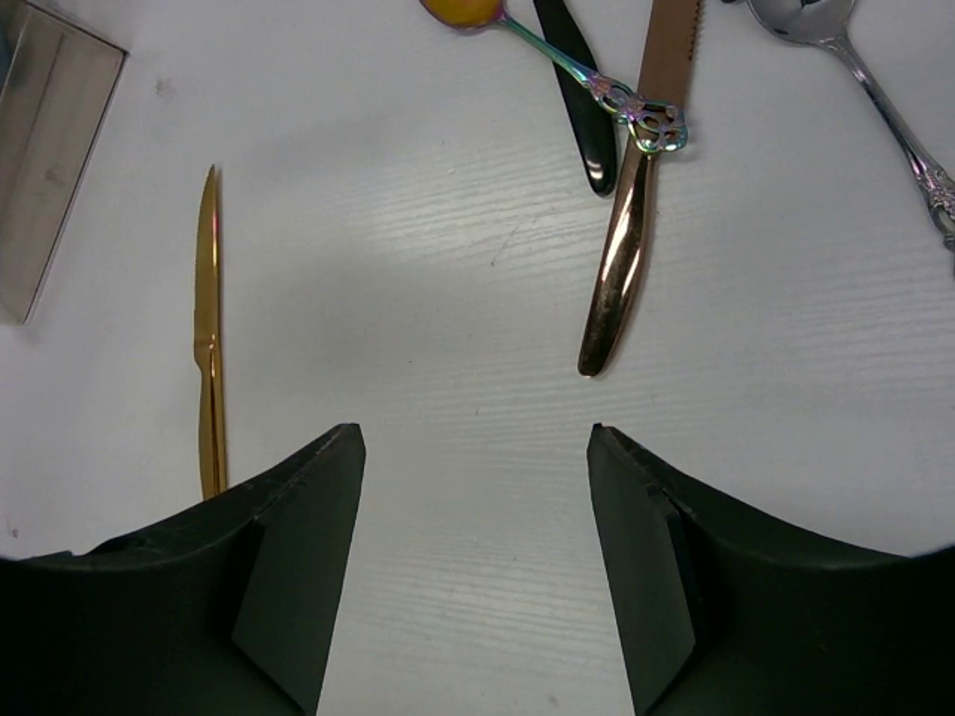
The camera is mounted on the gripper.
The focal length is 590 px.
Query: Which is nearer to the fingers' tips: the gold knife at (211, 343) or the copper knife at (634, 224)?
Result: The copper knife.
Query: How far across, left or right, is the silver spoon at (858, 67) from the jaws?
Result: Right 0.134 m.
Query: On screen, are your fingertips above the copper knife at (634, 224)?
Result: No.
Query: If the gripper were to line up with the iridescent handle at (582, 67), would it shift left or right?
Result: Right.
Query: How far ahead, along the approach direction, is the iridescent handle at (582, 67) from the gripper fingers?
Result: 0.167 m.
